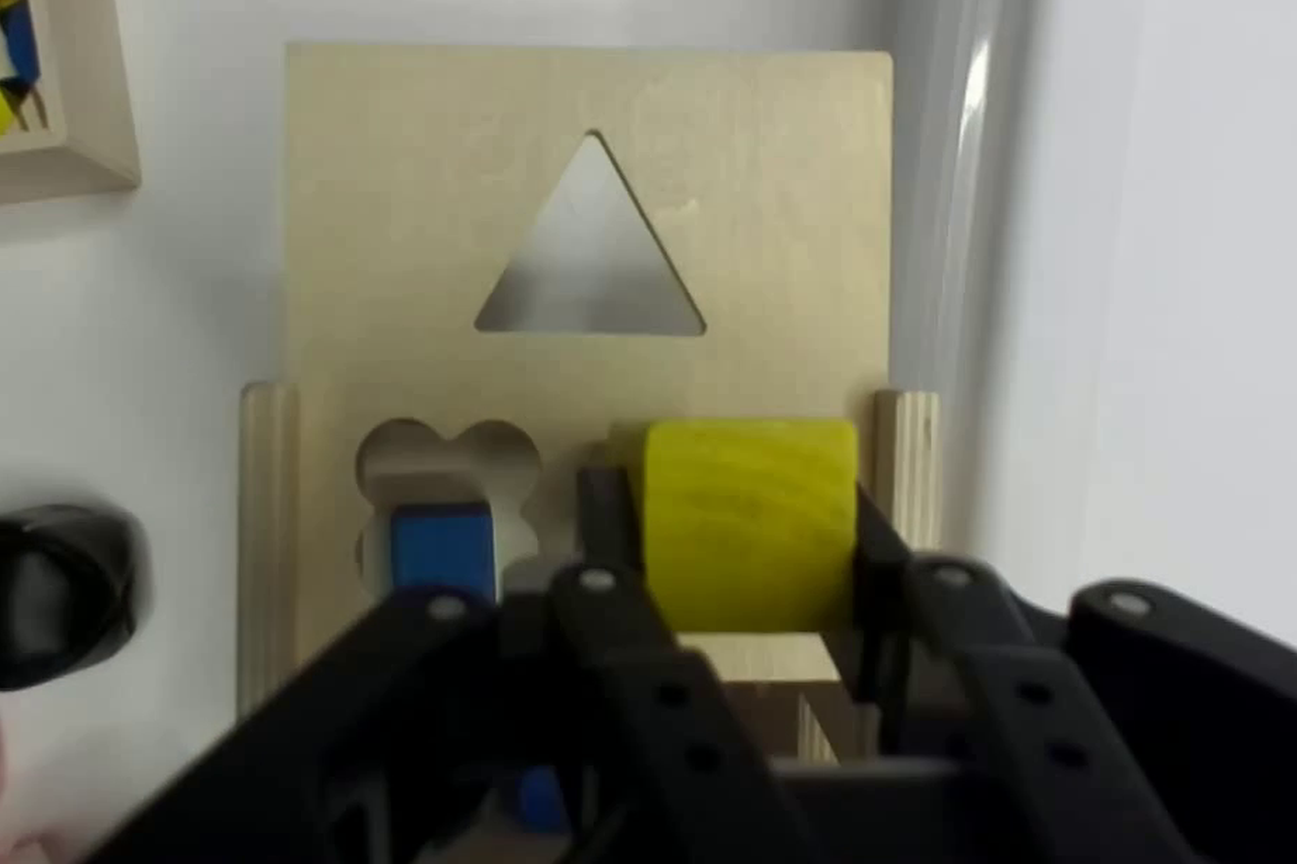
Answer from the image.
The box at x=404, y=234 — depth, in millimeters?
212 mm from the camera.
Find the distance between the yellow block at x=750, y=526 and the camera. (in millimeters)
Its depth is about 148 mm.
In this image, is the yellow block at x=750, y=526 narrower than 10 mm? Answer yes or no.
no
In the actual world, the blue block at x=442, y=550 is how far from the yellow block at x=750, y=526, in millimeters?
I'd say 166 mm.
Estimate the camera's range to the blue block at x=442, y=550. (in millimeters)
Looks like 302 mm.
